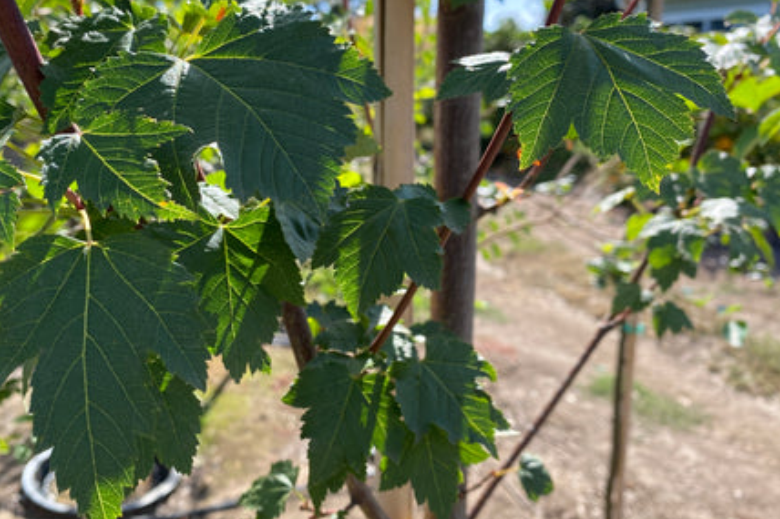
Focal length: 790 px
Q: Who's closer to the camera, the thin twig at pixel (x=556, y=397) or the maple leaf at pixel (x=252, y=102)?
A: maple leaf
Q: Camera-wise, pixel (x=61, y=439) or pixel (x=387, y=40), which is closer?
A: pixel (x=61, y=439)
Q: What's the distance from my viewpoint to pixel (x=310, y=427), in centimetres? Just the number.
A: 57.4
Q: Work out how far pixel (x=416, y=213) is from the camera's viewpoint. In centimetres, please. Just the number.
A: 54.4
